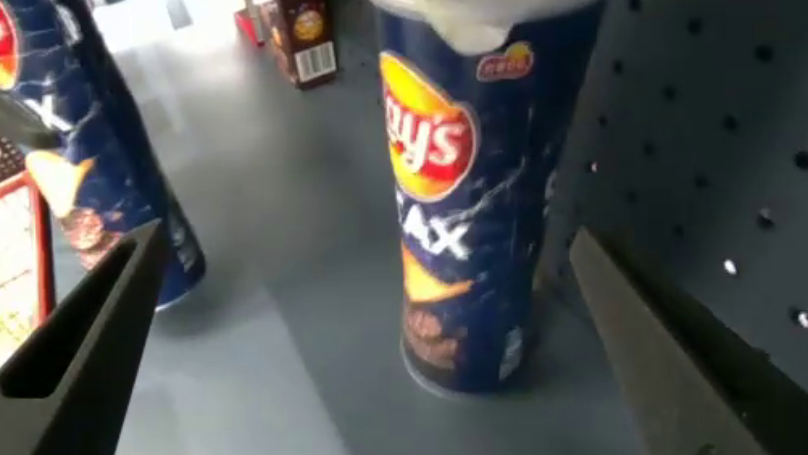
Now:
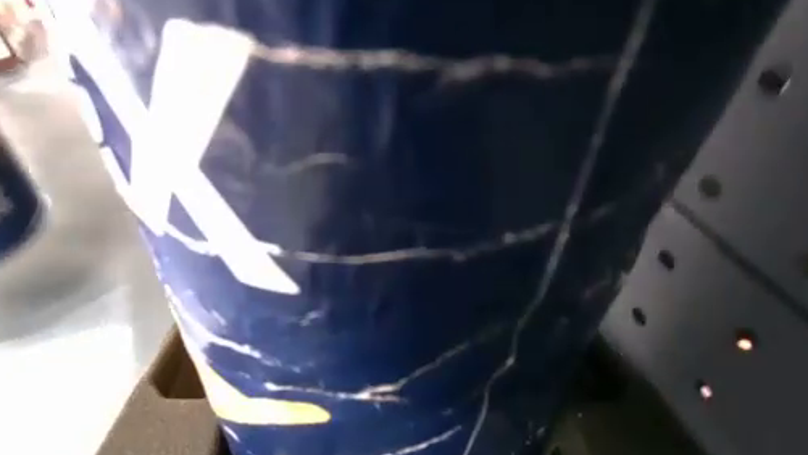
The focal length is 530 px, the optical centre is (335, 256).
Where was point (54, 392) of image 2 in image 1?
[245, 355]
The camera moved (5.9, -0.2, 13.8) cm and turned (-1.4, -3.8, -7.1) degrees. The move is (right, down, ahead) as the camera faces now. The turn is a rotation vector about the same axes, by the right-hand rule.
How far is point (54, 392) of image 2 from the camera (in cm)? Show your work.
In image 1: (245, 355)
Lens distortion: small
Corrected for the turn = (245, 355) rotated by (1.4, 3.8, 7.1) degrees = (270, 331)
Disparity in x = 270 − 54 = 216 px
Pixels from centre = 270 − 335 = -65 px
Depth = (focal length × move right − pixels from centre × move ahead) / disparity = (530 × 5.9 − (-65) × 13.8) / 216 = (3127 − (-897)) / 216 = 4024 / 216 = 18.6 cm
